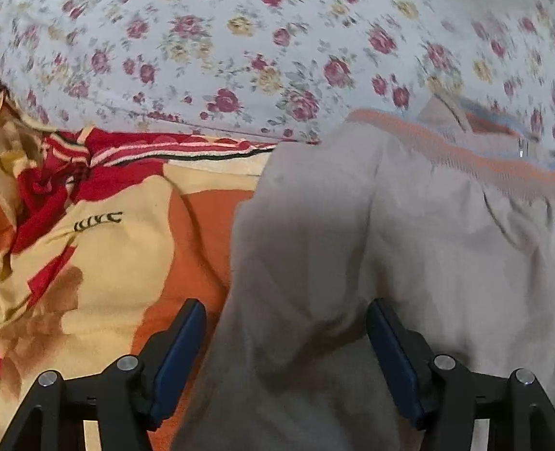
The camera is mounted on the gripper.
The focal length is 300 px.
- delta depth the spot at pixel <239, 189> vs the spot at pixel <66, 307>? [centimetres] Roughly is fine.
- 10 cm
- delta depth the spot at pixel <265, 331> vs the spot at pixel <150, 429>? [centimetres] Roughly is fine.
- 5 cm
- delta depth the spot at pixel <140, 180> vs the spot at pixel <437, 357>? [centimetres] Roughly is fine.
- 17 cm
- Between the spot at pixel <150, 429> and the spot at pixel <265, 331>, how far is it? [centimetres] Roughly is fine.
- 6 cm
- the depth at the spot at pixel <318, 320>? [centimetres] Roughly is fine.
- 12 cm
